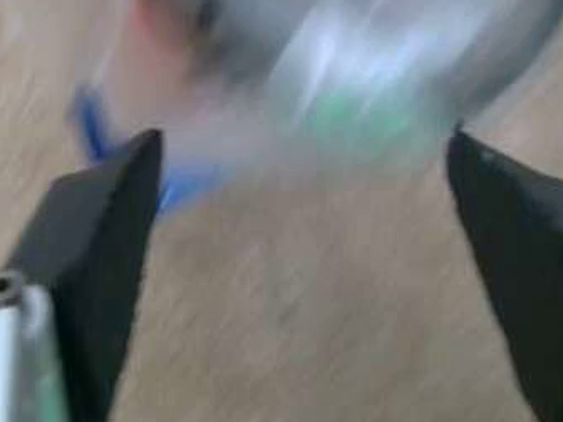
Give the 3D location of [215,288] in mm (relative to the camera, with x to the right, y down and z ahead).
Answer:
(-55, 48, 453)

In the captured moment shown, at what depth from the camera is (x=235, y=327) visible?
447 mm

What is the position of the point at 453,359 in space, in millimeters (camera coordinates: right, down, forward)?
(147, 95, 481)

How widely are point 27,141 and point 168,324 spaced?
0.17m

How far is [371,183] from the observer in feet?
1.68

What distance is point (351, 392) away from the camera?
1.488ft

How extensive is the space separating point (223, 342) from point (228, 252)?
0.06 meters

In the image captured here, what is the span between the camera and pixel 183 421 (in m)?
0.42

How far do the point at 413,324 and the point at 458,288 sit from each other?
0.176ft

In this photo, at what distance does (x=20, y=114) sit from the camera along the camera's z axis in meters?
0.46

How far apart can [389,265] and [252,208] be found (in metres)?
0.13

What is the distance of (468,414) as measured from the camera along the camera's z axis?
468mm

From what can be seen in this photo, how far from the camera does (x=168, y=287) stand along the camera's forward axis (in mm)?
444

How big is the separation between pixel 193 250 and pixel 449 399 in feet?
0.77

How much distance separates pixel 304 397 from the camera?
1.456ft

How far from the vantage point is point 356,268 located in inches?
19.13

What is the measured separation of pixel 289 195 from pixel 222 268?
0.08 meters

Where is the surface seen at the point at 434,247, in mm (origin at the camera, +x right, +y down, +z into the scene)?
(140, 24, 508)
